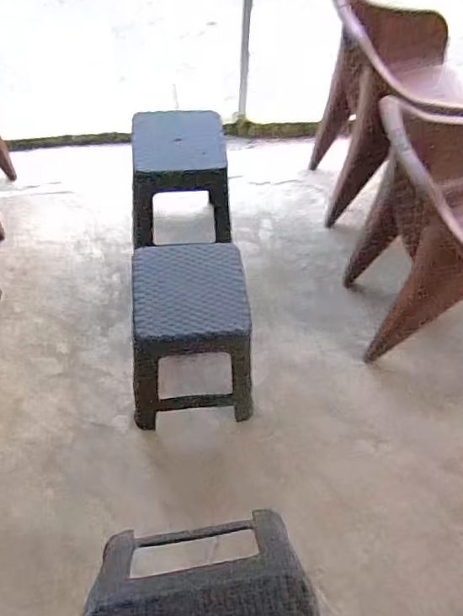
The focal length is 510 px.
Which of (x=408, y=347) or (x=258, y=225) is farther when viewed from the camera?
(x=258, y=225)

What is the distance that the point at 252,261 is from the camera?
184.5cm

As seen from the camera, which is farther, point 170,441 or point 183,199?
point 183,199

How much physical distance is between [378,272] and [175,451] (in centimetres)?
85.4

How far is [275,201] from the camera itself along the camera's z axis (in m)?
2.050

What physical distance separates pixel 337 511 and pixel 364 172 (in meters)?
1.107

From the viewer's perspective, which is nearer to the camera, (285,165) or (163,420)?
(163,420)

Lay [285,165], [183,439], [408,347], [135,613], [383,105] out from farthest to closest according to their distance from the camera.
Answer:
[285,165] → [408,347] → [183,439] → [383,105] → [135,613]

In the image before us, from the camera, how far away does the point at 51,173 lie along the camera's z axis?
6.730ft

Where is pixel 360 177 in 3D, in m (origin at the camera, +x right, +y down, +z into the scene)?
(0.450, -0.453, 1.783)

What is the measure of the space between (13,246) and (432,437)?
1.554 m

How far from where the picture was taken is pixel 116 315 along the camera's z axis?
1.735 metres

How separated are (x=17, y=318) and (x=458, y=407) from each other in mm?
1458

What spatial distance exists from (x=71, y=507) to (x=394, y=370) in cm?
105.9

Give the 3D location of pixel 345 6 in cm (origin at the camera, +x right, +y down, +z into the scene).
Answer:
(31.4, -83.2, 142.2)

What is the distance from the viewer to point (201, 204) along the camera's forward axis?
1.860 meters

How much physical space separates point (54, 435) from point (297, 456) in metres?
0.707

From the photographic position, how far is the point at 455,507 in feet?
4.695

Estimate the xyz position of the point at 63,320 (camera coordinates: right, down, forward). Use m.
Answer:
(-0.571, 0.042, 1.706)

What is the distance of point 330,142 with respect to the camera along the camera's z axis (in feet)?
6.689

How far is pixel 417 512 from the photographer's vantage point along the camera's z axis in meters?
1.412

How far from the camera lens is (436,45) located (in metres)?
1.850

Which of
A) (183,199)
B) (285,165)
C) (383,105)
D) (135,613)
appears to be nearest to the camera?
(135,613)
